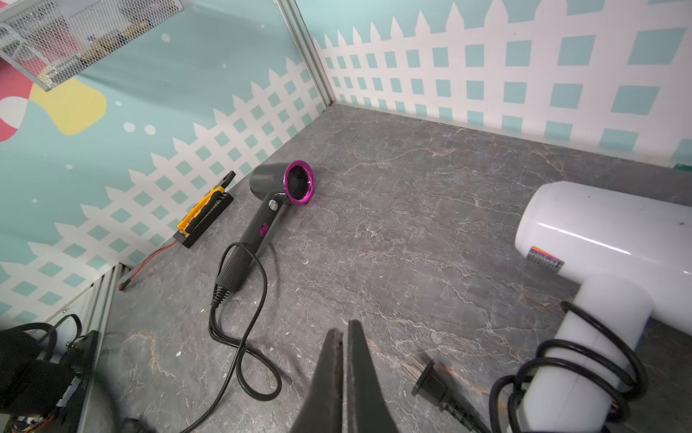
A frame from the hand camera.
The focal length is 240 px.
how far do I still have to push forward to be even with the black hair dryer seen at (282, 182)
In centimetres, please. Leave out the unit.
32.6
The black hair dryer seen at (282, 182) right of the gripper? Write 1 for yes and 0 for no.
0
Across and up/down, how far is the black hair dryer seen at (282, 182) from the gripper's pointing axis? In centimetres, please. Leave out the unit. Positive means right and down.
-10.3, 5.8
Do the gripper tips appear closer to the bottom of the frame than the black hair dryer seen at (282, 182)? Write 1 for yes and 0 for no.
1
